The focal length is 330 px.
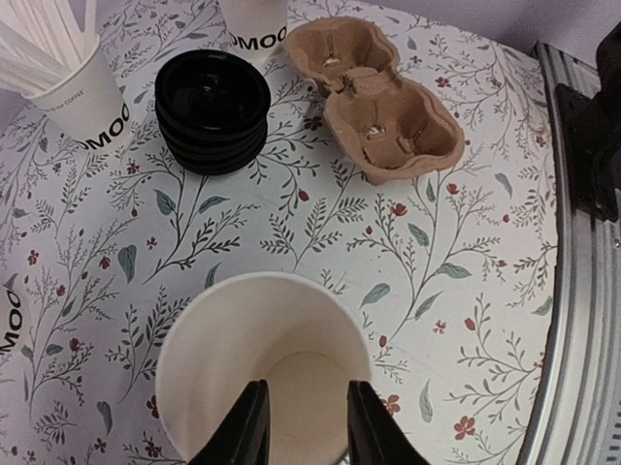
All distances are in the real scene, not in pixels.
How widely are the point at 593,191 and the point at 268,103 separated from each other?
339 mm

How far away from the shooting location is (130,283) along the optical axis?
0.244m

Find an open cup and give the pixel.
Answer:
(224,339)

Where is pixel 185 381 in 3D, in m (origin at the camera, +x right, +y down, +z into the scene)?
(-0.051, 0.064, 0.122)

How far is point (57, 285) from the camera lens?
0.242 metres

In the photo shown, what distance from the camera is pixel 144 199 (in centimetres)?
27.5

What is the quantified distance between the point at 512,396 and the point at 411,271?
0.434 feet

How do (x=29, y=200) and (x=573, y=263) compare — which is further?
(x=29, y=200)

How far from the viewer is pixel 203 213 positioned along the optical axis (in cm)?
26.7

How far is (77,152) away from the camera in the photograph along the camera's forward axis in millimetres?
303

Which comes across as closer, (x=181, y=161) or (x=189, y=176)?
(x=181, y=161)

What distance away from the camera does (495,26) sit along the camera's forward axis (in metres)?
0.400

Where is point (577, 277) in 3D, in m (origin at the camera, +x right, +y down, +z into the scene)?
(0.249, 0.046, 0.233)

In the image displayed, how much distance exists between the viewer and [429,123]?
0.260 m

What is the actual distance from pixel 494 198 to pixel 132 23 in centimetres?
56.2

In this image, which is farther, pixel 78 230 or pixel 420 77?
pixel 420 77

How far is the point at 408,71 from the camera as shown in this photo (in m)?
0.335

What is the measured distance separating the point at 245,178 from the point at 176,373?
0.191m
